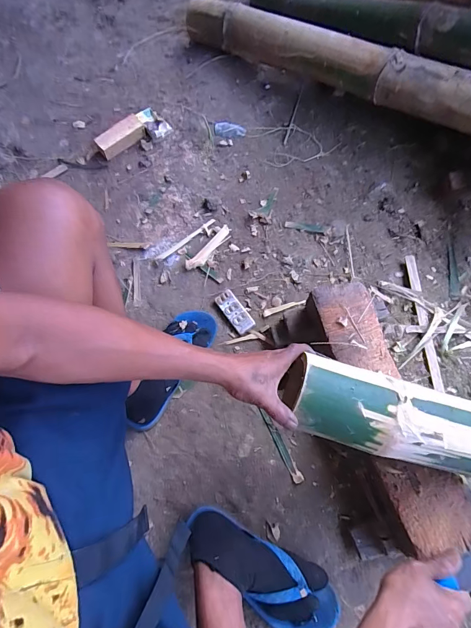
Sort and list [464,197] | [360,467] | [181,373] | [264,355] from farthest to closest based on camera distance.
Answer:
[464,197], [360,467], [264,355], [181,373]

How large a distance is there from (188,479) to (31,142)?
3.110ft

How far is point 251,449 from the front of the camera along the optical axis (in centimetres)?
65.8

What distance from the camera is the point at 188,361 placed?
1.361 ft

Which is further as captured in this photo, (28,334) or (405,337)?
(405,337)

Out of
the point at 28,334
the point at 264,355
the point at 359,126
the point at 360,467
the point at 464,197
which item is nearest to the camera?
the point at 28,334

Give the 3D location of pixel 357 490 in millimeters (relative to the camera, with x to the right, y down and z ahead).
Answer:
(212, 308, 607)

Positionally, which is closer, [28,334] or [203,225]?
[28,334]

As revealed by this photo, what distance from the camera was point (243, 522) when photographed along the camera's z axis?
0.619 m

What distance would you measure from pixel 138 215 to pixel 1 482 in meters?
0.698

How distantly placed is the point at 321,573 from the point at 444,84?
1.021m

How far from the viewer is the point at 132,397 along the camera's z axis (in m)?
0.622

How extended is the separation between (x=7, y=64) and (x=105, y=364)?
3.779 ft

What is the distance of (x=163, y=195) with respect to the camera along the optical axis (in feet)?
2.920

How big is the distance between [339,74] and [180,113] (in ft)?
1.405

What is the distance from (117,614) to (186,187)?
827 mm

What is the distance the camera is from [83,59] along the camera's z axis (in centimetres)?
107.0

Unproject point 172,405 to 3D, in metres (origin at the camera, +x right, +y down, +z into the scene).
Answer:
(-0.128, 0.186, 0.710)

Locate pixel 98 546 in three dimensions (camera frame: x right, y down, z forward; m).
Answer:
(-0.139, 0.235, 0.352)

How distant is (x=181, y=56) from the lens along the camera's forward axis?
105.3 centimetres

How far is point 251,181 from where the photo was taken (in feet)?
2.954

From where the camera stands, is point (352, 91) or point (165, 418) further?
point (352, 91)

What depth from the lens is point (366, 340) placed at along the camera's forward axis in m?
0.619
